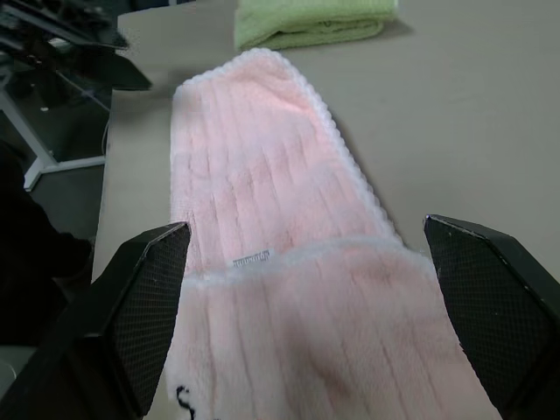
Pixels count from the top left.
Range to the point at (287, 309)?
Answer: 15.4 centimeters or so.
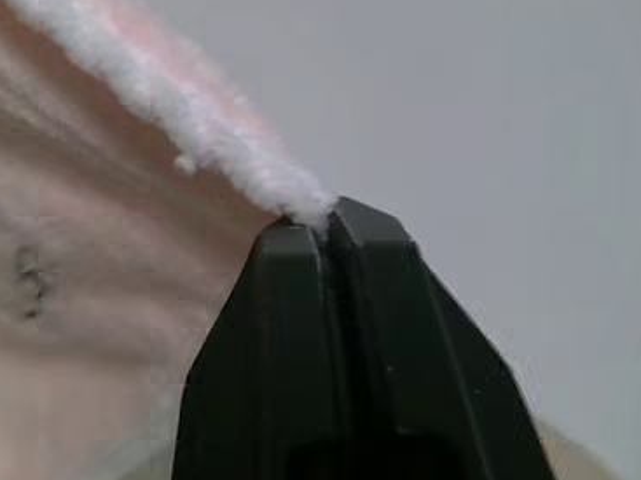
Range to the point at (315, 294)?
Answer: 7.3 centimeters or so.
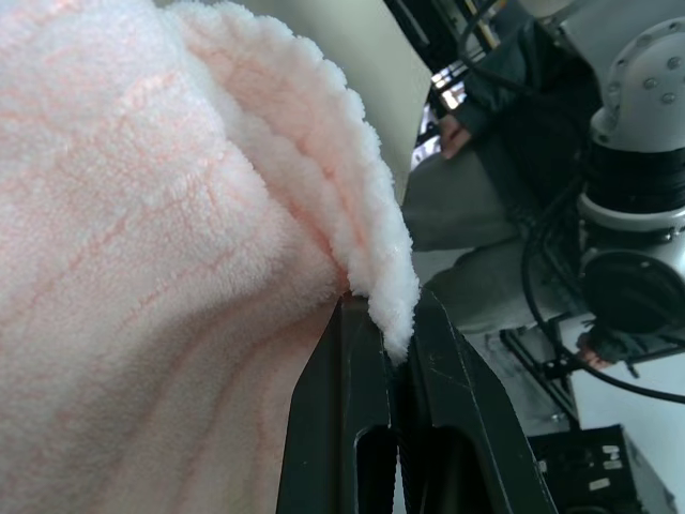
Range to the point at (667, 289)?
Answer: 23.8 centimeters or so.
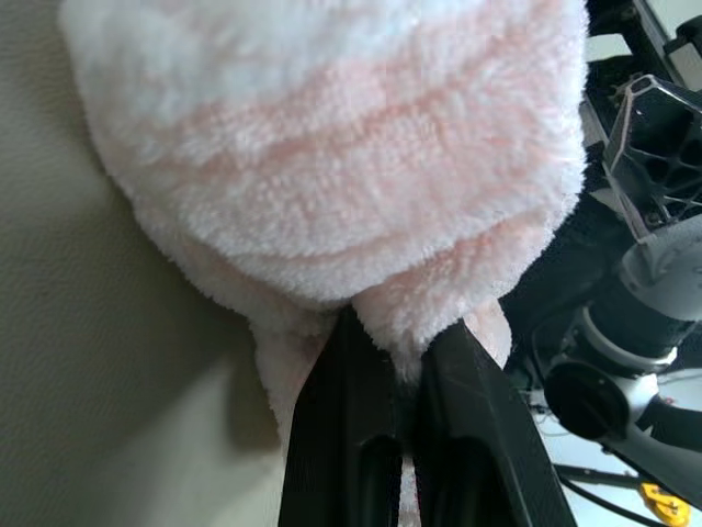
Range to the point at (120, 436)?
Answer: 8.4 centimeters or so.
